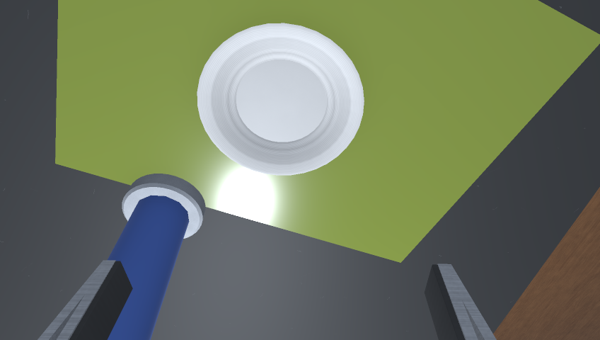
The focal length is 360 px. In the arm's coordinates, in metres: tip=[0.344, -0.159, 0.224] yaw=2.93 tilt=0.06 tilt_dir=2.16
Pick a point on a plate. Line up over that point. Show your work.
Plate: at (280, 99)
Where the gripper would land: (288, 26)
Gap right in the image ≈ -0.012 m
Gap up in the image ≈ -0.069 m
Image right, in the arm's axes = (cos(yaw), sin(yaw)) = (cos(2.93), sin(2.93)) = (-0.978, 0.210)
Image up, in the arm's axes = (-sin(yaw), cos(yaw)) = (-0.210, -0.978)
Move = gap right × image right + gap up × image up = -0.012 × (-0.978, 0.210) + (-0.069) × (-0.210, -0.978) = (0.026, 0.065) m
New position = tip + move = (0.344, -0.159) + (0.026, 0.065) = (0.370, -0.094) m
Length of the move = √(0.026² + 0.065²) = 0.070 m
Already lined up (within 0.02 m)? 0.070 ≥ 0.02, so no
